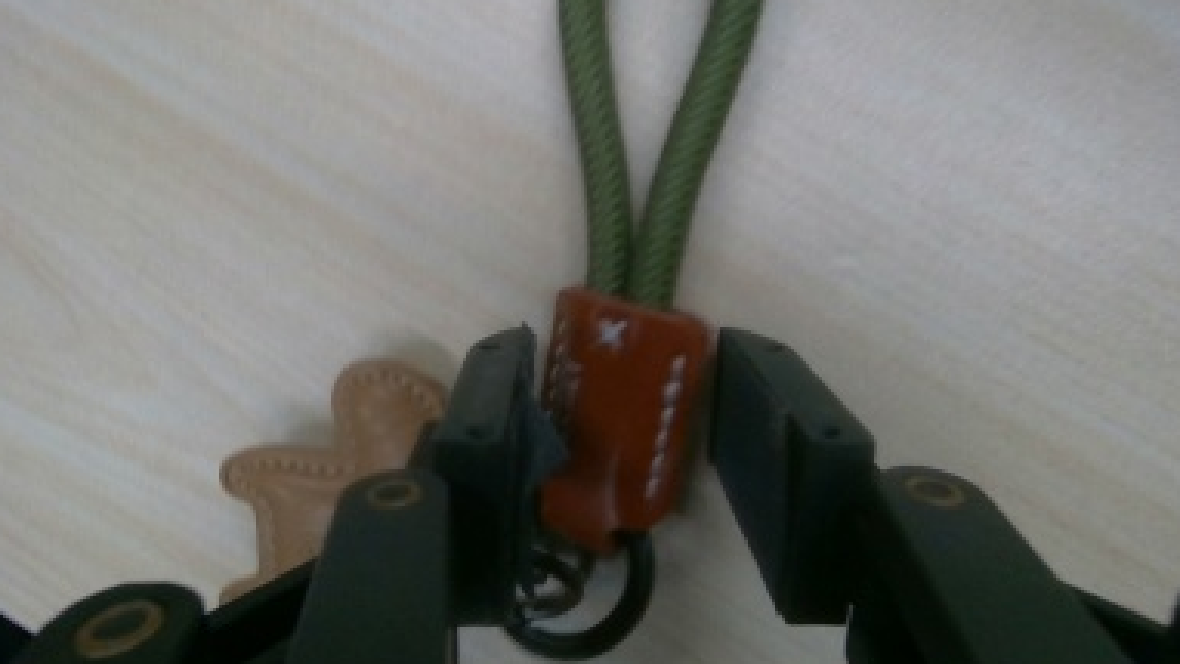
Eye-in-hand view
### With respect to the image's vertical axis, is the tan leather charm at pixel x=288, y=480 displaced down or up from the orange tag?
Down

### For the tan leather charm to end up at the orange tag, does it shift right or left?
Right

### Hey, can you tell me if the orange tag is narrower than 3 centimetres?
Yes

